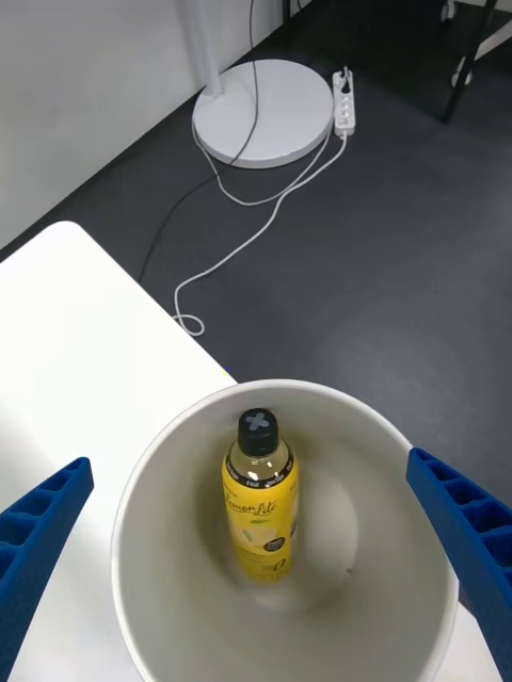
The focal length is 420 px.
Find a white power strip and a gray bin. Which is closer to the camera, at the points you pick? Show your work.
White power strip: pixel (346, 102), depth ≈ 164.8 cm
Gray bin: pixel (192, 596), depth ≈ 34.0 cm
Depths: 34.0 < 164.8
Answer: gray bin
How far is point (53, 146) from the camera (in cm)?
149.5
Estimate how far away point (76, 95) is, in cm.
143.6
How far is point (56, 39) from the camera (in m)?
1.284
